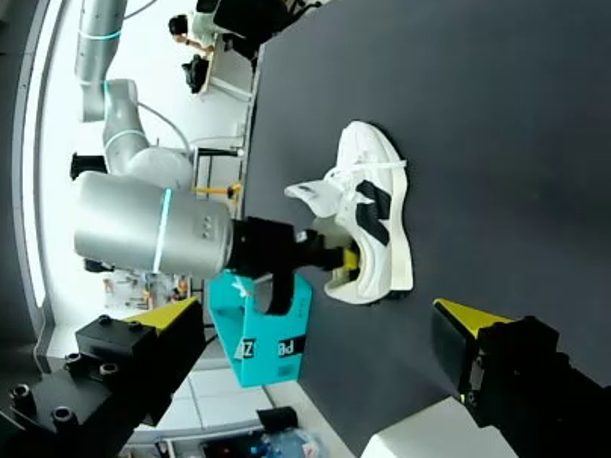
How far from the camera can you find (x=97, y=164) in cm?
202.5

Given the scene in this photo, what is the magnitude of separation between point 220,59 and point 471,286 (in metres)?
3.340

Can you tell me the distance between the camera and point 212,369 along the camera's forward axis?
11.279 feet

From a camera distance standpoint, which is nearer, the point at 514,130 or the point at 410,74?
the point at 514,130

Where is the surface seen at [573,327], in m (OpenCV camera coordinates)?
(0.274, 0.116, 0.234)

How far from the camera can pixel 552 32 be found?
0.224 meters

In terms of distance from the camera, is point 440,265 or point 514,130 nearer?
point 514,130

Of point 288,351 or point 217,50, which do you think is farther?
point 217,50

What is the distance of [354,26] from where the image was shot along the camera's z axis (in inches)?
22.19

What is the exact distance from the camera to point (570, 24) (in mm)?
201

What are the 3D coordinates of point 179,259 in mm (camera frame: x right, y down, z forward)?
(-136, 35, 326)

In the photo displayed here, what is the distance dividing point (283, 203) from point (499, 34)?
26.74 inches

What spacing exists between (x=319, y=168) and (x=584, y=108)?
1.785 ft

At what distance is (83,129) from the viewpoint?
103.72 inches

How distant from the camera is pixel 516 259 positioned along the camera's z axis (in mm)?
305

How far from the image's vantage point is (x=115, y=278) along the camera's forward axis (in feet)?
10.681

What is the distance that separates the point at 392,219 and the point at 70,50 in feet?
11.986
